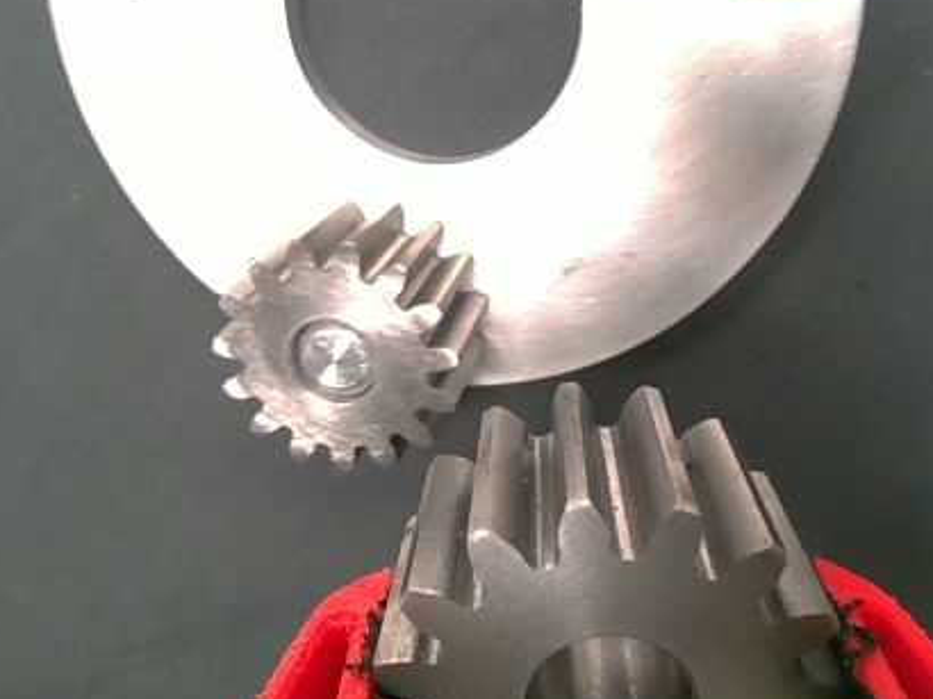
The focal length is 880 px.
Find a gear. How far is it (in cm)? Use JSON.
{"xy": [608, 618], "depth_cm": 7.4}
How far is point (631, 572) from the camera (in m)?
0.07
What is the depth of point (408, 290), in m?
0.14
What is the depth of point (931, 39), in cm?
13.4
